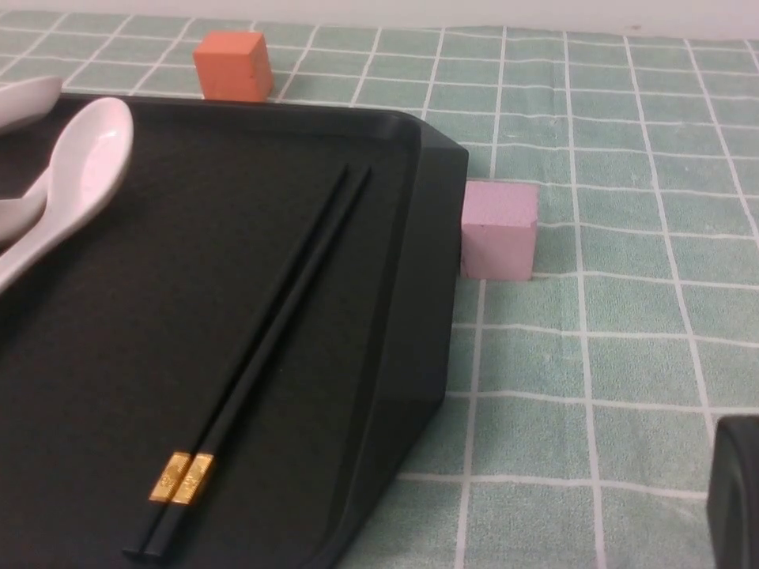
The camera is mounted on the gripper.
### How wide is the pale pink cube located at (x=497, y=231), so I know how far to open the claw? Reply in plain English.
From the image, the width of the pale pink cube located at (x=497, y=231) is estimated at 3.5 cm.

### How far does the camera sit from the pale pink cube located at (x=497, y=231)? Reply in plain English.
From the lens, the pale pink cube located at (x=497, y=231) is about 33.2 cm away.

